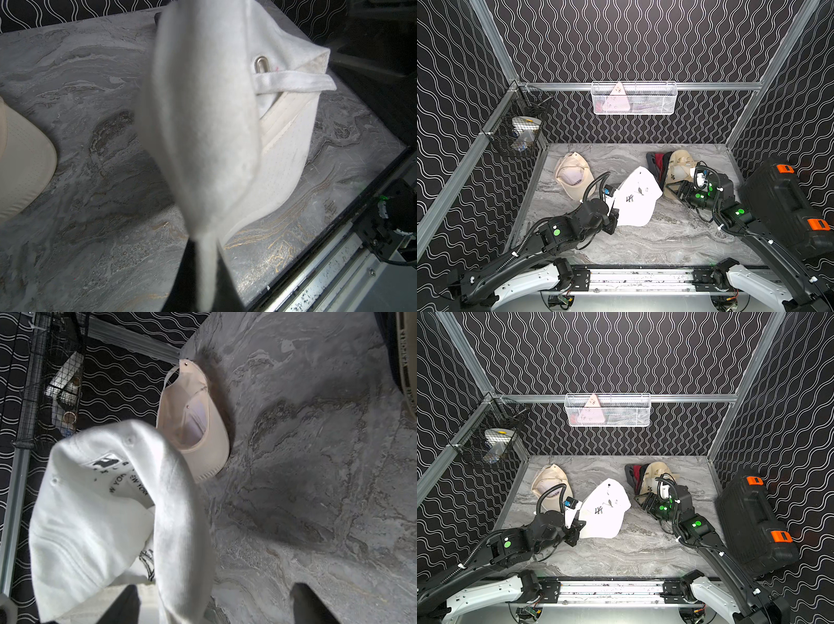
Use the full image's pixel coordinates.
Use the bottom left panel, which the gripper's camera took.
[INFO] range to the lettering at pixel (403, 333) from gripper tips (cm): 17.4
